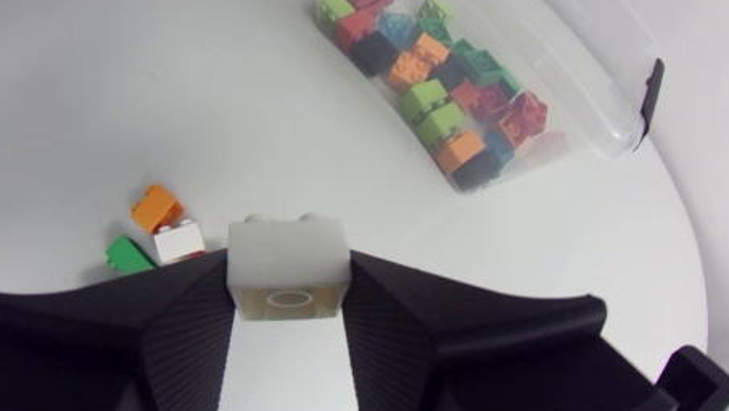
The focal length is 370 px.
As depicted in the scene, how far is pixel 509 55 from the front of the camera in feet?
0.601

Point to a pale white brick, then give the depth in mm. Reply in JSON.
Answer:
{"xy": [288, 263], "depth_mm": 89}

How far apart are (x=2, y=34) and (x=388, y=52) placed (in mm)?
438

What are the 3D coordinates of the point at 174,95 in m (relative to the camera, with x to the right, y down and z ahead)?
(-0.161, -0.093, 0.273)

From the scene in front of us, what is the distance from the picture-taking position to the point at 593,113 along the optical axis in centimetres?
15.3

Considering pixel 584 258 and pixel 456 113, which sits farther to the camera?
pixel 584 258

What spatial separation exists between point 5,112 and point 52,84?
0.061 metres

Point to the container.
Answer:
(578, 68)

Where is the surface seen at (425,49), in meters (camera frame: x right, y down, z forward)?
(0.047, -0.108, 0.240)

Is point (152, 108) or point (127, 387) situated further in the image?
point (152, 108)

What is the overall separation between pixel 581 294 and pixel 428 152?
0.764 feet

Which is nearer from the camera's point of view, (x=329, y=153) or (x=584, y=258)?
(x=329, y=153)

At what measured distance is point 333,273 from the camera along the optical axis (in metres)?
0.090

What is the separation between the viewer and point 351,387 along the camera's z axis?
0.834ft

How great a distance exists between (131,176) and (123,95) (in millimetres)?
80

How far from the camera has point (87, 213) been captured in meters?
0.227

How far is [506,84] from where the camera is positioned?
0.661 feet

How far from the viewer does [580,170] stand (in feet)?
1.263

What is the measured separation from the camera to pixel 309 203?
283mm
